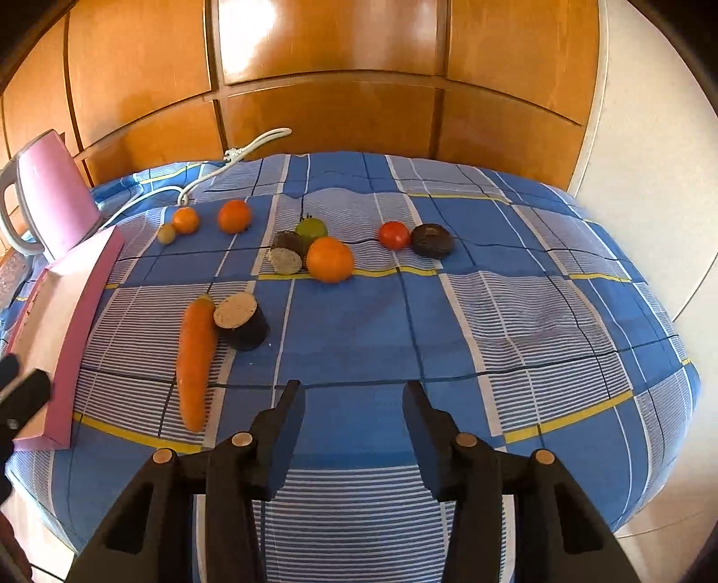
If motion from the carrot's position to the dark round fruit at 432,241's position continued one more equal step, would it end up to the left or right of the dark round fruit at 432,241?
right
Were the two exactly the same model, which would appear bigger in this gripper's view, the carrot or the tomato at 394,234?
the carrot
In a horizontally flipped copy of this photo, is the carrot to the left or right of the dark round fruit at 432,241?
right
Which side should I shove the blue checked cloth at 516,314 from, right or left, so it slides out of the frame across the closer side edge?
left
